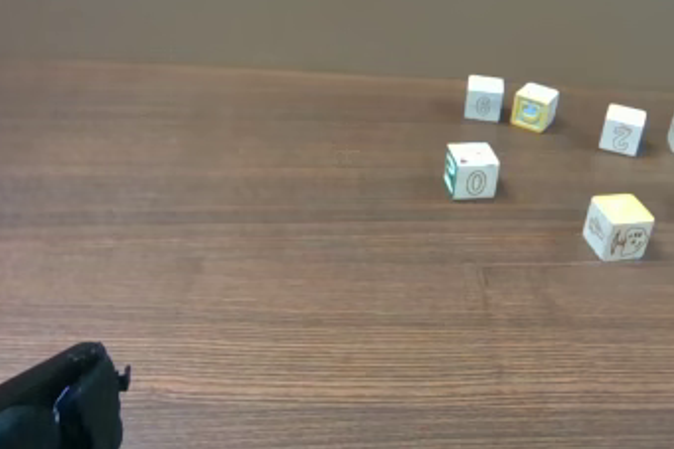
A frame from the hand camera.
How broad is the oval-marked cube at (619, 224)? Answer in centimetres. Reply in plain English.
I'd say 4.3 cm.

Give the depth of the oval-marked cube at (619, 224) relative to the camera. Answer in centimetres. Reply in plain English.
Somewhere near 39.2 cm.

